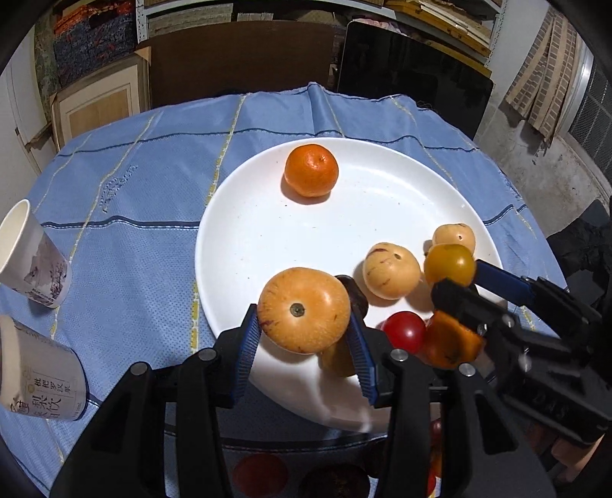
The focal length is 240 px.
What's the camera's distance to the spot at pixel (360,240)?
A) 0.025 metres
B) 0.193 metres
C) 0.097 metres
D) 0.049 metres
B) 0.193 metres
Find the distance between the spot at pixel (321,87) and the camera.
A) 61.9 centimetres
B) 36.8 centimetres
B) 36.8 centimetres
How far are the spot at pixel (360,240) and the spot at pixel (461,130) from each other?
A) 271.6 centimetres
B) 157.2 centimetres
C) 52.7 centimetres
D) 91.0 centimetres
B) 157.2 centimetres
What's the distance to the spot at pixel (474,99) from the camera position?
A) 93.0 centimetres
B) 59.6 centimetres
A) 93.0 centimetres
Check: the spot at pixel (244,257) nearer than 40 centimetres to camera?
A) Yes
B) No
A) Yes
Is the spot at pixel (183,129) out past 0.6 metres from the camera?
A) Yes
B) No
B) No
